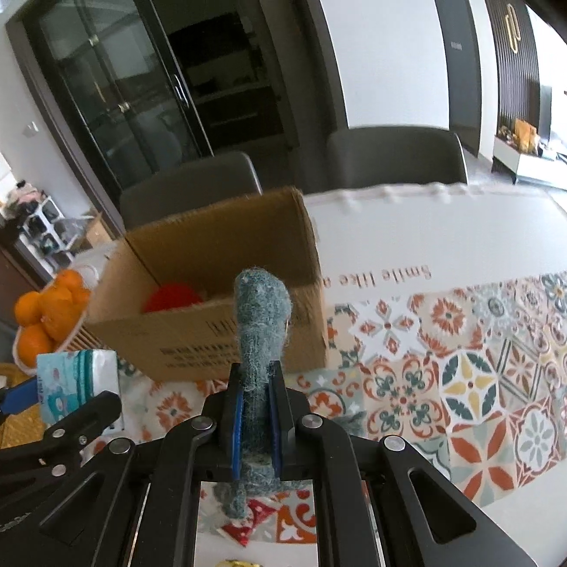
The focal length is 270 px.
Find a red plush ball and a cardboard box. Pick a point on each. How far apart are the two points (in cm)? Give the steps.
Red plush ball: at (171, 296), depth ~ 33.1 cm
Cardboard box: at (200, 249), depth ~ 34.2 cm
Difference in the image plane ~ 7.1 cm
Depth difference = 34.2 - 33.1 = 1.1 cm
Total distance = sqrt(difference in the image plane**2 + depth difference**2) = sqrt(7.1**2 + 1.1**2) = 7.2 cm
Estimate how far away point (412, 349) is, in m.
0.281
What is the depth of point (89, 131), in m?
1.152
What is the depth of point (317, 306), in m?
0.202
